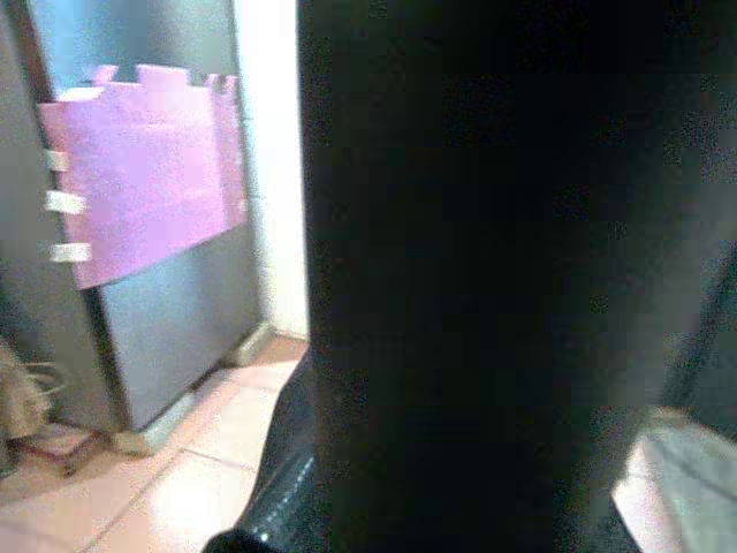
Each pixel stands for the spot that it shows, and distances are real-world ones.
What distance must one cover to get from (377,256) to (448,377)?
21mm

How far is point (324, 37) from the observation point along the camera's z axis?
6.2cm

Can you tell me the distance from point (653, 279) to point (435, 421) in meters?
0.037

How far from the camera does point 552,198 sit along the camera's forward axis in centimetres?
6.1

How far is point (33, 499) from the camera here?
951 millimetres

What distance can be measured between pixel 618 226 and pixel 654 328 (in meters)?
0.017

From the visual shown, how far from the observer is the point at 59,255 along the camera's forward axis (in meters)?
0.843

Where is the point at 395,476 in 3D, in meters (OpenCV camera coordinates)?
(0.004, 0.033, 0.074)

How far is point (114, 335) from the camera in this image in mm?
935

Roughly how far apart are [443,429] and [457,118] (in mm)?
45

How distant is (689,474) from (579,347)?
51.88 inches

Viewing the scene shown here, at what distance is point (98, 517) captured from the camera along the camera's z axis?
3.012 ft

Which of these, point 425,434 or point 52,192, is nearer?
point 425,434

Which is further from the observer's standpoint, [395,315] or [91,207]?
[91,207]

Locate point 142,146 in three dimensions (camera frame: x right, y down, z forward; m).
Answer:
(-0.453, -0.248, 0.937)

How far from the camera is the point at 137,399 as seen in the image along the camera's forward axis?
1015 millimetres

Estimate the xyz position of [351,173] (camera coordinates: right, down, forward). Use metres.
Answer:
(-0.002, -0.013, 0.064)

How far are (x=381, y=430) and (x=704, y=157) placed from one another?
2.31 inches

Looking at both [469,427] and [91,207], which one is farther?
[91,207]

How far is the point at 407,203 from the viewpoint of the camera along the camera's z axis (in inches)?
2.47

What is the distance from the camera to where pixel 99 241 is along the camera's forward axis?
0.872 meters
